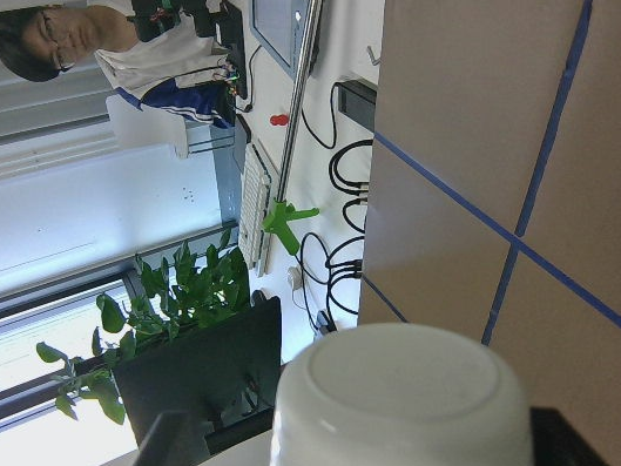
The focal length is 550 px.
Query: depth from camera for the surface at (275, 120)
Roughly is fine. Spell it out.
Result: One thousand sixty-eight millimetres.
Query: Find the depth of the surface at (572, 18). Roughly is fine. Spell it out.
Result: Three hundred ninety-three millimetres.
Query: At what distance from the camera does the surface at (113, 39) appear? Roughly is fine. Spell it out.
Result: One thousand three hundred ninety-three millimetres.
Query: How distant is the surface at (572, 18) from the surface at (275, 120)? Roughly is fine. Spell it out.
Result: Seven hundred twenty-six millimetres.
